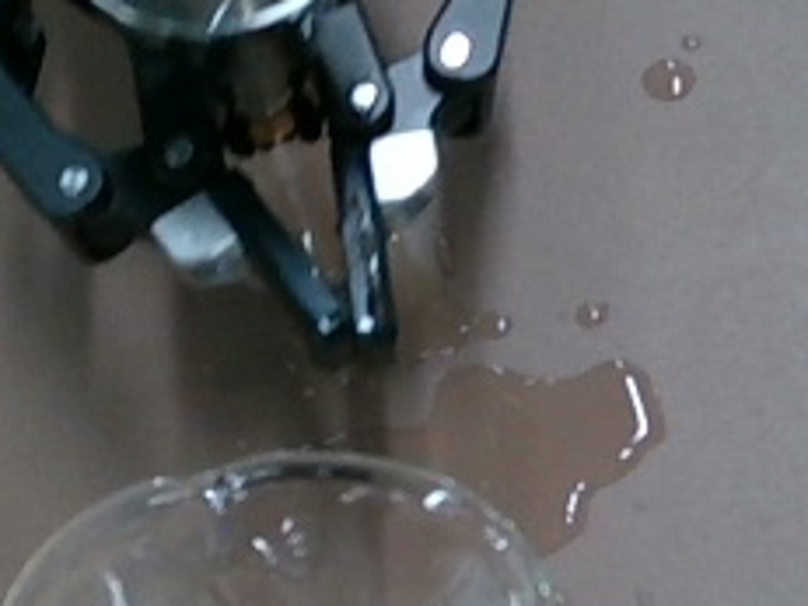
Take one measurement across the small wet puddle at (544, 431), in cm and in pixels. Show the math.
Real size ≈ 4.6 cm
Edges: (448, 369), (619, 479)
Size in the image = √((619 - 448)² + (479 - 369)²) = 203 px
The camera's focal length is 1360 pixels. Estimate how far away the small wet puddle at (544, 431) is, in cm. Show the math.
Depth = focal length × real size / size in the image = 1360 × 4.6 / 203 = 30.8 cm
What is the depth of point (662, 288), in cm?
30.7
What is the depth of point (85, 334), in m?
0.329
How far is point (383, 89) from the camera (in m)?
0.217
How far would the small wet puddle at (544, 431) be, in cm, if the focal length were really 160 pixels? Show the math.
Depth = focal length × real size / size in the image = 160 × 4.6 / 203 = 3.6 cm
